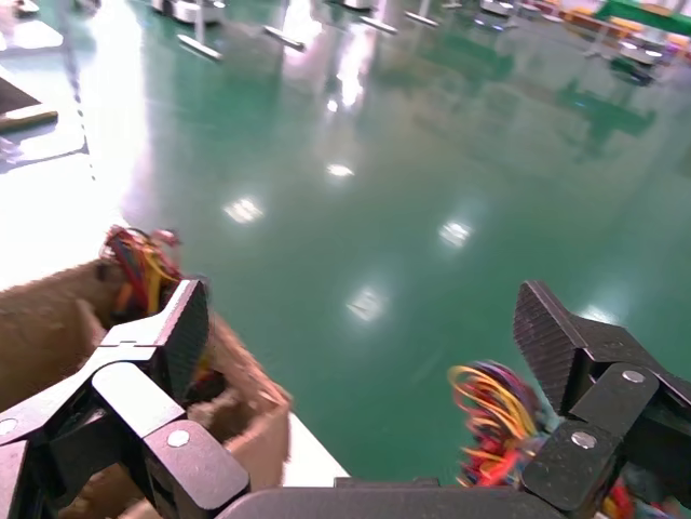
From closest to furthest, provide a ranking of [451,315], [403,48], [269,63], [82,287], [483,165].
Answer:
[82,287], [451,315], [483,165], [269,63], [403,48]

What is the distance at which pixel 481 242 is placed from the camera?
7.504 ft

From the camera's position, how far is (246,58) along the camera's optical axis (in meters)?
3.690

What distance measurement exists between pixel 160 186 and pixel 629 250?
2344 mm

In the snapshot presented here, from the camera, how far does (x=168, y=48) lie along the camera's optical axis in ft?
11.762

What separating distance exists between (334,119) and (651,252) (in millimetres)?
1971

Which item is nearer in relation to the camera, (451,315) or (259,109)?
(451,315)

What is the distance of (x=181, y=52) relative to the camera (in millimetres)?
3554

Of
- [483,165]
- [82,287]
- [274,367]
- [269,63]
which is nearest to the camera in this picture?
[82,287]

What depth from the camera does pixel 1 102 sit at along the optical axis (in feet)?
5.374

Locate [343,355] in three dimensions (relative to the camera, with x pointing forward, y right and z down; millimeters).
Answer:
(1603, -7, 326)

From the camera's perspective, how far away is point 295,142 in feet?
9.007

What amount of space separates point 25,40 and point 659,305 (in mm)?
2612

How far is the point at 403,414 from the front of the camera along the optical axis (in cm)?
146.3

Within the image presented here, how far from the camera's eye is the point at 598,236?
2.499 metres

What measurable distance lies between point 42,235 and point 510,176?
260.1cm

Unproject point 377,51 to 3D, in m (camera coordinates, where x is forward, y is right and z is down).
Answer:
(4.436, 0.294, -1.950)

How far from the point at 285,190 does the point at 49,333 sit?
1906mm

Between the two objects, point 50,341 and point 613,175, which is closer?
point 50,341

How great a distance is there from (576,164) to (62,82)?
129.65 inches

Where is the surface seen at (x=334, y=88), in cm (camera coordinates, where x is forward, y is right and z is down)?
(352.4, -8.8, -127.8)

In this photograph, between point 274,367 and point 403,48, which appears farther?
point 403,48

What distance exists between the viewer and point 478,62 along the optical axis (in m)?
4.765
